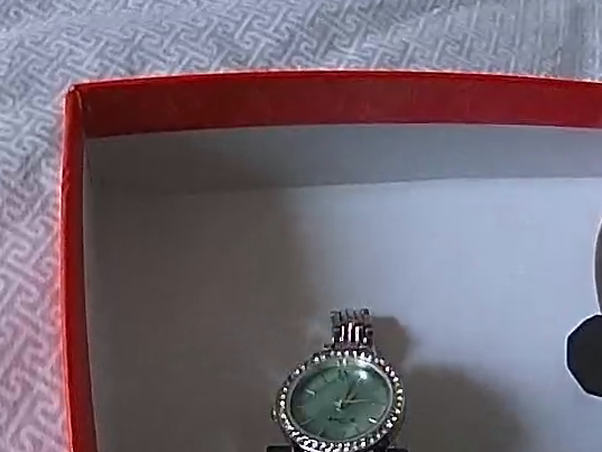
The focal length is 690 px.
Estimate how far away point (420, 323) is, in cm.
16.3
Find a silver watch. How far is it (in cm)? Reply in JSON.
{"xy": [336, 409], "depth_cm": 12.7}
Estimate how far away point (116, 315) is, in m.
0.14
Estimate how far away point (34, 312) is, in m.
0.14
